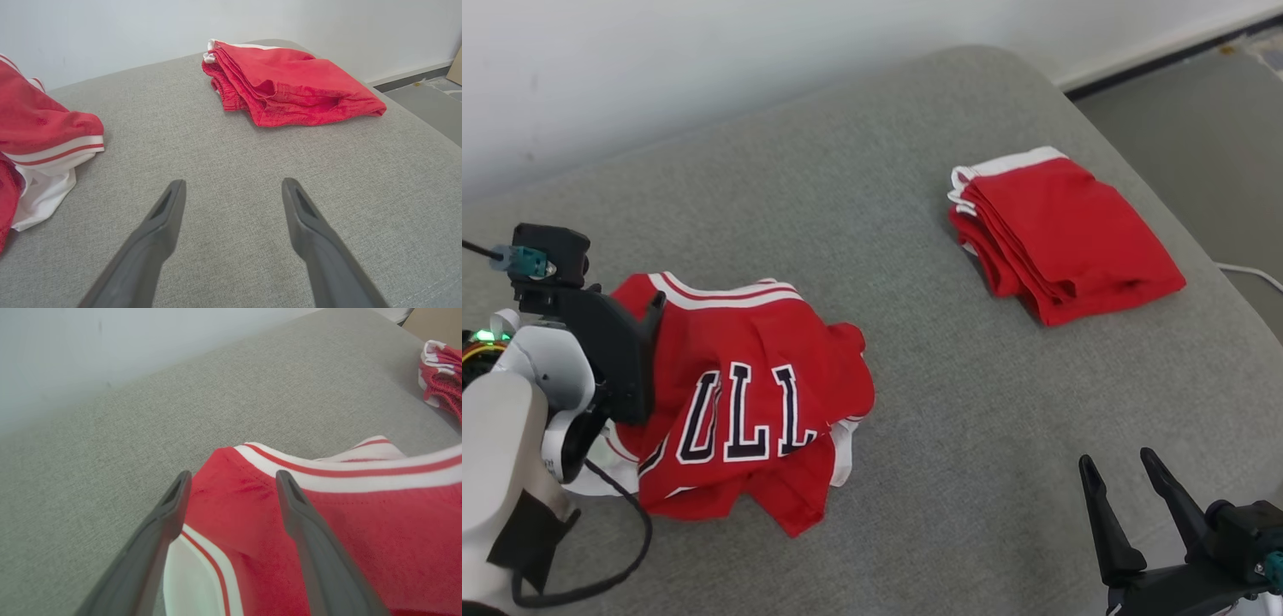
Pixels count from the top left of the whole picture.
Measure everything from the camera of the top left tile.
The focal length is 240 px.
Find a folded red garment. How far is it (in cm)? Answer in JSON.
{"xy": [291, 87], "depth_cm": 24.0}
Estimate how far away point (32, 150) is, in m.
0.186
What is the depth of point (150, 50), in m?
0.574
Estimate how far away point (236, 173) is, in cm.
22.5
